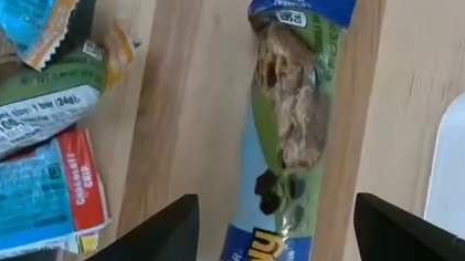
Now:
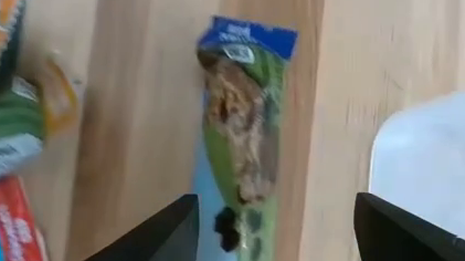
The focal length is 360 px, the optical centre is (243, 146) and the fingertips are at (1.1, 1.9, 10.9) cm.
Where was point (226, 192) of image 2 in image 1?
[269, 155]
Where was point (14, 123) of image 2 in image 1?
[79, 76]
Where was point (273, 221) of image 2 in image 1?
[317, 189]
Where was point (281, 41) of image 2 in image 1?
[338, 6]
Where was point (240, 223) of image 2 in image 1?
[281, 188]
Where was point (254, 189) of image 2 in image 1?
[298, 155]
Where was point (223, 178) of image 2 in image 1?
[267, 142]
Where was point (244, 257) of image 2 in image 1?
[283, 222]
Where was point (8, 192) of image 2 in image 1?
[76, 143]
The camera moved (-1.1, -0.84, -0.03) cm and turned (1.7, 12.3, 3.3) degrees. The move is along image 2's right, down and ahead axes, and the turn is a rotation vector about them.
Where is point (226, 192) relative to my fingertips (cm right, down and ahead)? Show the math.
Same point in image 1: (269, 155)
Lens distortion: small
Without the rotation = (269, 155) rotated by (-1.7, -12.3, -3.3) degrees = (192, 167)
Disparity in x = 192 - 226 = -34 px
Pixels from centre = 192 - 243 = -51 px
Depth = (focal length × move right - pixels from centre × move ahead) / disparity = (360 × (-1.1) - (-51) × (-0.03)) / (-34) = (-396 - 1.53) / (-34) = -397.53 / (-34) = 11.7 cm
Right of the camera = (x - centre x) × depth / focal length = (226 - 243) × 11.7 / 360 = -0.6 cm
Down from the camera = (y - centre y) × depth / focal length = (192 - 146) × 11.7 / 360 = 1.5 cm
From the fingertips = (right, down, depth) - fingertips = (-0.6, 1.5, 11.7) - (1.1, 1.9, 10.9) = (-1.7, -0.4, 0.8) cm
Between the fingers? maybe
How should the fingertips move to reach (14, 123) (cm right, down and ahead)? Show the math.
Same point in image 1: (79, 76)
Lens distortion: small
Without the rotation = (79, 76) rotated by (-1.7, -12.3, -3.3) degrees = (-29, 91)
Disparity in x = -29 - 14 = -43 px
Pixels from centre = -29 - 243 = -272 px
Depth = (focal length × move right - pixels from centre × move ahead) / disparity = (360 × (-1.1) - (-272) × (-0.03)) / (-43) = (-396 - 8.16) / (-43) = -404.16 / (-43) = 9.4 cm
Right of the camera = (x - centre x) × depth / focal length = (14 - 243) × 9.4 / 360 = -6.0 cm
Down from the camera = (y - centre y) × depth / focal length = (123 - 146) × 9.4 / 360 = -0.6 cm
From the fingertips = (right, down, depth) - fingertips = (-6.0, -0.6, 9.4) - (1.1, 1.9, 10.9) = (-7.1, -2.5, -1.5) cm
Between the fingers? no
